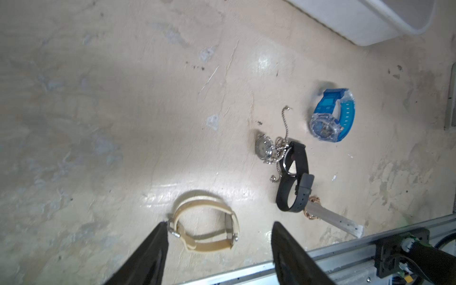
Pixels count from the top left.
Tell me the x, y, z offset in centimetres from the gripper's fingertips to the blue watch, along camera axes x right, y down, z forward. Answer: (14.4, -6.2, 11.3)
